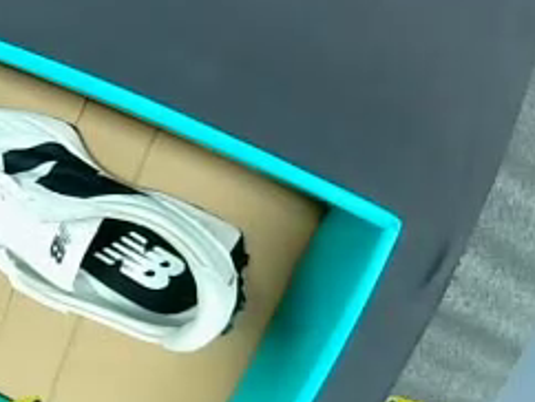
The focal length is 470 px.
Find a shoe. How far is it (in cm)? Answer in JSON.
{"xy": [7, 184], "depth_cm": 26.7}
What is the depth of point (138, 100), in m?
0.22
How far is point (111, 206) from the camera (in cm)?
27.2
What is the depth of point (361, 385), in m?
0.39
